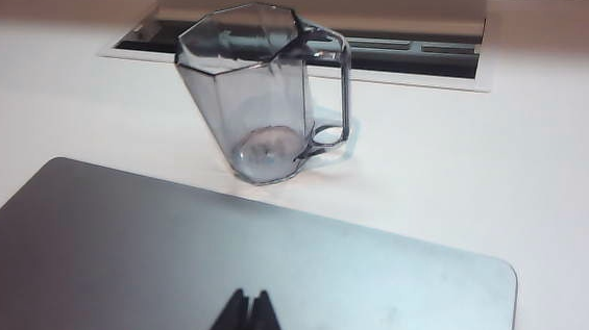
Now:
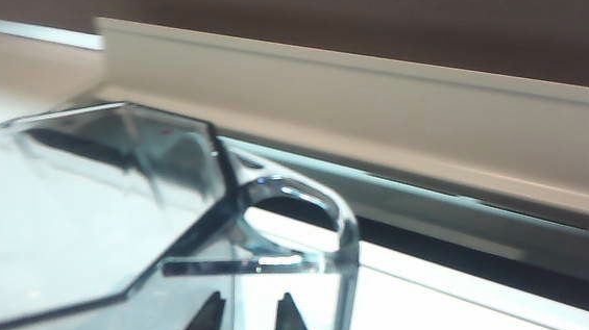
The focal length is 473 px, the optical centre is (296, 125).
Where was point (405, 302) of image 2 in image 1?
[354, 87]
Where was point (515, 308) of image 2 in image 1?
[407, 80]
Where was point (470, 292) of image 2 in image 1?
[386, 78]
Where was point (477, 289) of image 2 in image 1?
[390, 76]
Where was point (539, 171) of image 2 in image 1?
[433, 15]
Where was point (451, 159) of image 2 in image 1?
[384, 18]
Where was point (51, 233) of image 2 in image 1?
[167, 90]
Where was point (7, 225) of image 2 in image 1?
[141, 91]
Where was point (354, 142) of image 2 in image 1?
[327, 18]
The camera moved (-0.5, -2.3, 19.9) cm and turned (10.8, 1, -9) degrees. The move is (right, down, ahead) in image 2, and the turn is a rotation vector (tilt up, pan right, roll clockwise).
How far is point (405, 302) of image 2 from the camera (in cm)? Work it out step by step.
Match in image 1: (354, 87)
Lens distortion: small
Corrected for the turn = (354, 87) rotated by (-10.8, -1, 9) degrees = (344, 185)
Disparity in y = 185 - 302 = -117 px
Pixels from centre = 185 - 125 = 60 px
Depth = (focal length * move down - pixels from centre * move ahead) / disparity = (473 * (-2.3) - 60 * 19.9) / (-117) = (-1087.9 - 1194) / (-117) = -2281.9 / (-117) = 19.5 cm
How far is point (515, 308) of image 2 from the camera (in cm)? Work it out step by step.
Match in image 1: (407, 80)
Lens distortion: small
Corrected for the turn = (407, 80) rotated by (-10.8, -1, 9) degrees = (397, 186)
Disparity in y = 186 - 308 = -122 px
Pixels from centre = 186 - 125 = 61 px
Depth = (focal length * move down - pixels from centre * move ahead) / disparity = (473 * (-2.3) - 61 * 19.9) / (-122) = (-1087.9 - 1213.9) / (-122) = -2301.8 / (-122) = 18.9 cm
